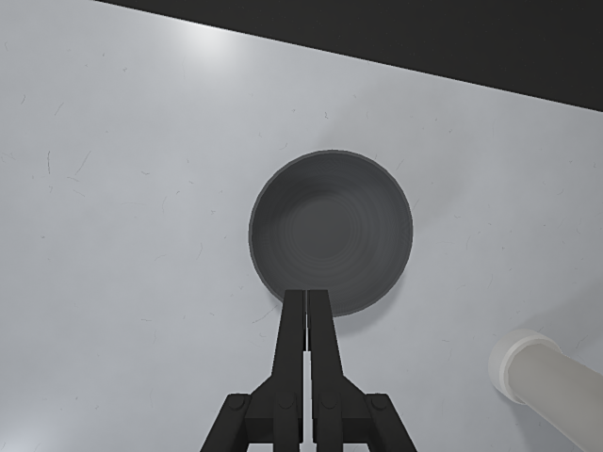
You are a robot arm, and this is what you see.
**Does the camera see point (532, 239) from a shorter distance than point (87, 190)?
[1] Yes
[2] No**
2

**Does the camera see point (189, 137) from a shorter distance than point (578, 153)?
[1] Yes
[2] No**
1

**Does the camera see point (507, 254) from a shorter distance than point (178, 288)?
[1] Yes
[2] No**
2

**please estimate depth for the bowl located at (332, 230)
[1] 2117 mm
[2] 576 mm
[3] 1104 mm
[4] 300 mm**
4

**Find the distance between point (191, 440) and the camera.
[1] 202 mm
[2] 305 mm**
2

